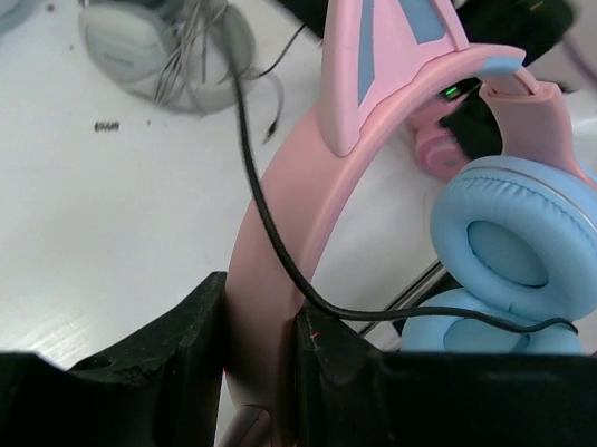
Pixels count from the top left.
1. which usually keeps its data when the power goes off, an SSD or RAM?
An SSD.
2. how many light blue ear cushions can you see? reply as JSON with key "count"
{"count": 2}
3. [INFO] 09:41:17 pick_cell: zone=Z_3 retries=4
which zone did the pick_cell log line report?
The log line reported zone Z_3.
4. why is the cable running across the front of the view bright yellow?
It's black, not yellow.
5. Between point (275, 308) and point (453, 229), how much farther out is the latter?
106 millimeters.
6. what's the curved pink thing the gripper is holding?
It's the headband of a pair of headphones.
